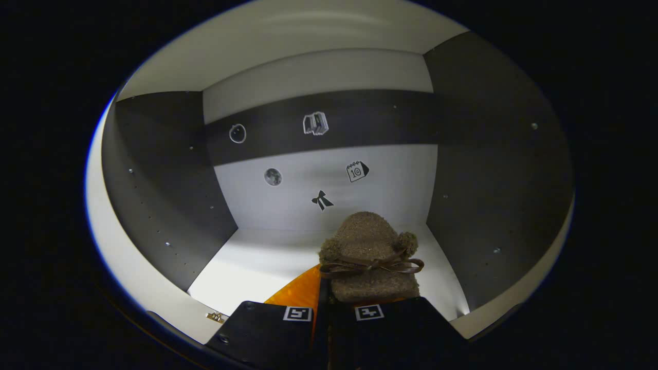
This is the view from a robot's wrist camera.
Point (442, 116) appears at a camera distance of 217 millimetres.
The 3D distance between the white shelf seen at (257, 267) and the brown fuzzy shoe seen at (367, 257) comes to 269 millimetres.
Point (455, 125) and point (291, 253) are 403 millimetres apart.
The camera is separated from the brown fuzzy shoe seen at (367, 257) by 106 millimetres.
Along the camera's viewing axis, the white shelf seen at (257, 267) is 272 millimetres out.
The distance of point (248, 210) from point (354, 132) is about 325 millimetres.
